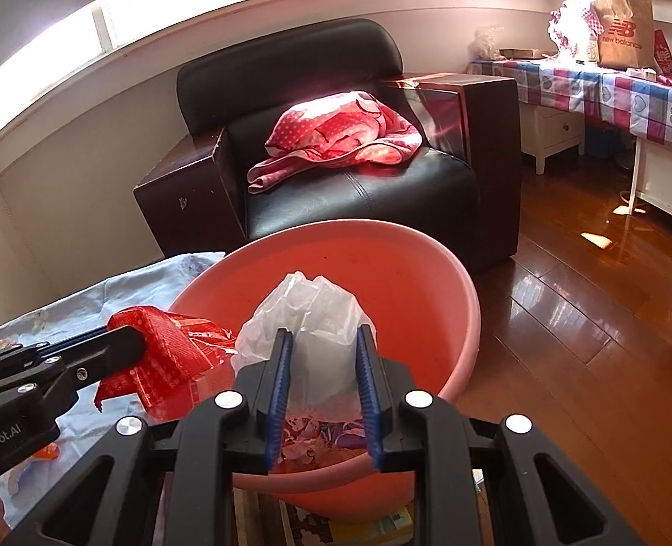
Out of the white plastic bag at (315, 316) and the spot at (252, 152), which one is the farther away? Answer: the spot at (252, 152)
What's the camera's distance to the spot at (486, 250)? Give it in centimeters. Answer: roughly 87.2 centimeters
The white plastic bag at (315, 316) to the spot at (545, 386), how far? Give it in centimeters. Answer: roughly 70.6 centimeters
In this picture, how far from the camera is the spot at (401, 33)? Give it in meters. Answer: roughly 1.172 meters
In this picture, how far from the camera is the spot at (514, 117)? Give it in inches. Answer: roughly 26.5 inches
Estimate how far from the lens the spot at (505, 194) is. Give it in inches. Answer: roughly 31.0 inches
